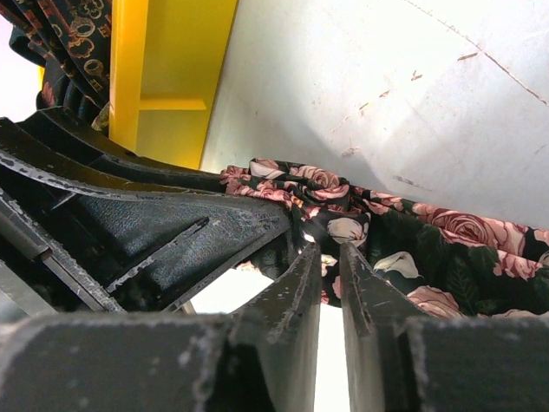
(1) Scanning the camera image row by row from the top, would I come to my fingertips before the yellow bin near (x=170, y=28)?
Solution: No.
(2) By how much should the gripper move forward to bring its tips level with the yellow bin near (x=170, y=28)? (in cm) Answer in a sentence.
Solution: Depth-wise, along the approach, the yellow bin near (x=170, y=28) lies in front of the fingers by 10.1 centimeters.
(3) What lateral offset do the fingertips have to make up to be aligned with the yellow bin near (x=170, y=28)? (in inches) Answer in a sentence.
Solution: The off-center distance of the yellow bin near (x=170, y=28) from the gripper centerline is 3.1 inches to the left.
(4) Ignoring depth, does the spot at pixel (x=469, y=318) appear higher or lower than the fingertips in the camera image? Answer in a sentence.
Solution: In the camera image, the spot at pixel (x=469, y=318) appears lower than the fingertips.
